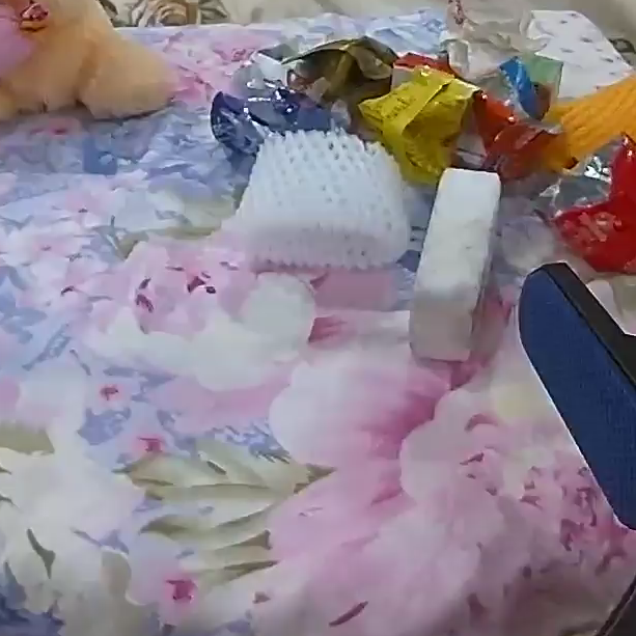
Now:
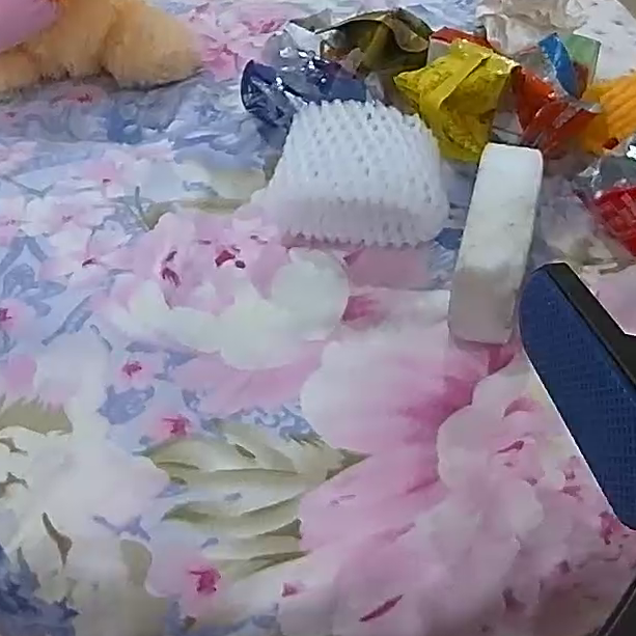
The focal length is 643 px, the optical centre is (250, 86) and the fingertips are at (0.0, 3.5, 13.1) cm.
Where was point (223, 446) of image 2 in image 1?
[197, 463]
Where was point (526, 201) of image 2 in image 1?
[483, 224]
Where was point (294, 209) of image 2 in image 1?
[261, 235]
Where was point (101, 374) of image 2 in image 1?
[80, 396]
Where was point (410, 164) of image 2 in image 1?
[371, 190]
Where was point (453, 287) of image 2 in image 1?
[413, 309]
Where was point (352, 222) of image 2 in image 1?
[317, 247]
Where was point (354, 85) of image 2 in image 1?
[318, 114]
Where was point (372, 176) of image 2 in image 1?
[334, 204]
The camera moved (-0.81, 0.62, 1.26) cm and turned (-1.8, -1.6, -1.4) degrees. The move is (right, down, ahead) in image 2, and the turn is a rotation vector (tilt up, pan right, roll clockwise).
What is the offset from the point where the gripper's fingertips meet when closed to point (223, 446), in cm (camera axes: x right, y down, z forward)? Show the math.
In image 1: (197, 463)
Lens distortion: too large to triangulate
Estimated depth ~ 20.8 cm
Right of the camera ~ -1.0 cm
Down from the camera ~ 13.1 cm
Offset = (right, down, depth) - fingertips = (-1.0, 13.1, 20.8) - (0.0, 3.5, 13.1) = (-1.0, 9.6, 7.7) cm
Would closing now pinch that exact spot? no
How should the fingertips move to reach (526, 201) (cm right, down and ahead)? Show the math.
In image 1: (483, 224)
Lens distortion: too large to triangulate
Estimated depth ~ 24.1 cm
Right of the camera ~ 11.2 cm
Down from the camera ~ 4.7 cm
Offset = (right, down, depth) - fingertips = (11.2, 4.7, 24.1) - (0.0, 3.5, 13.1) = (11.2, 1.2, 11.0) cm
Would closing now pinch that exact spot? no
